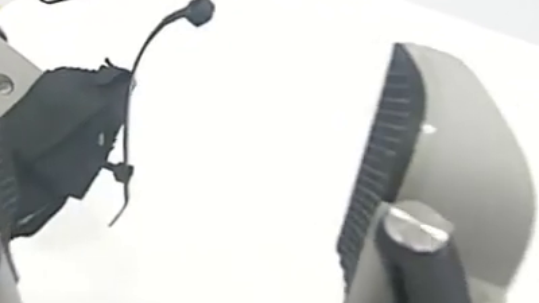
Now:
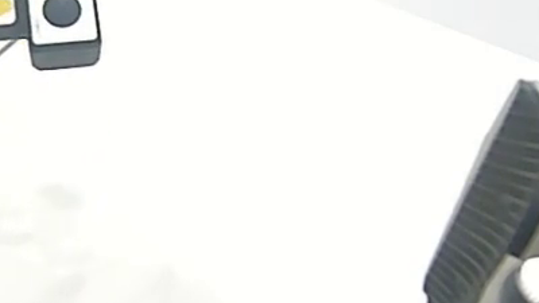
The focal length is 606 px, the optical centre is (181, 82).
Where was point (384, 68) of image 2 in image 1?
[380, 55]
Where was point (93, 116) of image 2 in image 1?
hidden
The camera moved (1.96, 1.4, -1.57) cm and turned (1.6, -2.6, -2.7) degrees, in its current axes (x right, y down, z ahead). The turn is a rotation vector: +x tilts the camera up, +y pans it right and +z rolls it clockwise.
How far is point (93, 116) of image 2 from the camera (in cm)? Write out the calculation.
Same point in image 1: hidden, so can't triangulate
Depth ≈ 51.2 cm
